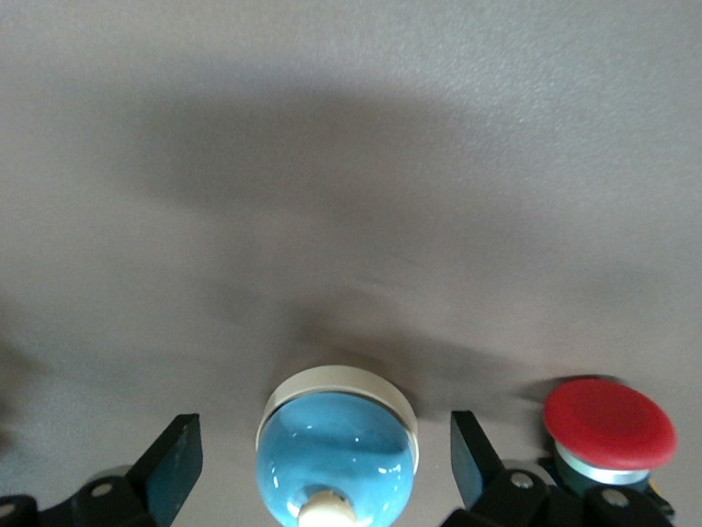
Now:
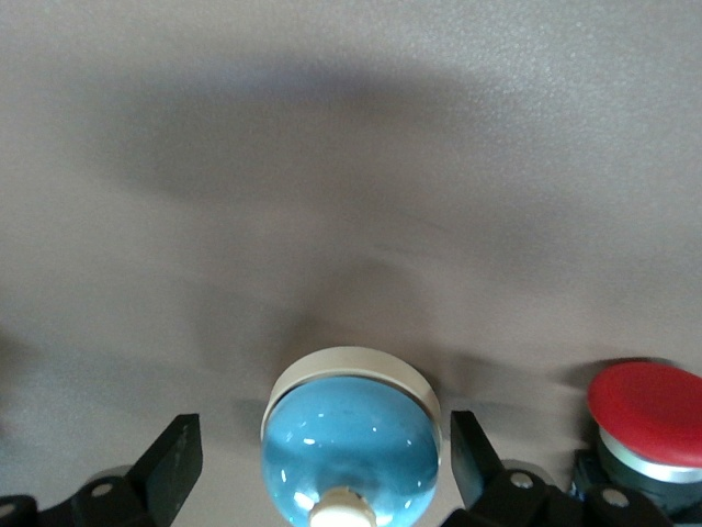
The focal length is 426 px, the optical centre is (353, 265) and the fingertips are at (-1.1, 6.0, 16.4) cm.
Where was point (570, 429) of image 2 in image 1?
[532, 439]
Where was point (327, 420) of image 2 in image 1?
[315, 431]
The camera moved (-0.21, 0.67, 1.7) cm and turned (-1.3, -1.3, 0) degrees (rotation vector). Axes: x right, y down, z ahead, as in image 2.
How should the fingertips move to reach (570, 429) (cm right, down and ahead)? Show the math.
Match in image 1: (532, 439)
Lens distortion: small
With the camera's turn undone = (532, 439) rotated by (1.3, 1.3, 0) degrees = (542, 429)
Shift in x = 542 - 570 = -28 px
Pixels from centre = 542 - 353 = 189 px
Depth = (focal length * move right - pixels from centre * move ahead) / shift = (426 * (-0.21) - 189 * 1.7) / (-28) = (-89.46 - 321.3) / (-28) = -410.76 / (-28) = 14.7 cm
Right of the camera = (x - centre x) * depth / focal length = (570 - 353) * 14.7 / 426 = 7.5 cm
Down from the camera = (y - centre y) * depth / focal length = (429 - 265) * 14.7 / 426 = 5.7 cm
Offset = (right, down, depth) - fingertips = (7.5, 5.7, 14.7) - (-1.1, 6.0, 16.4) = (8.6, -0.3, -1.7) cm
Between the fingers? no
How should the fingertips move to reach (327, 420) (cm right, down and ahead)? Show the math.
Match in image 1: (315, 431)
Lens distortion: small
With the camera's turn undone = (315, 431) rotated by (1.3, 1.3, 0) degrees = (325, 420)
Shift in x = 325 - 327 = -2 px, too small to triangulate
Depth by eye ≈ 12.0 cm
Right of the camera = (x - centre x) * depth / focal length = (327 - 353) * 12.0 / 426 = -0.7 cm
Down from the camera = (y - centre y) * depth / focal length = (420 - 265) * 12.0 / 426 = 4.4 cm
Offset = (right, down, depth) - fingertips = (-0.7, 4.4, 12.0) - (-1.1, 6.0, 16.4) = (0.4, -1.6, -4.4) cm
Between the fingers? no
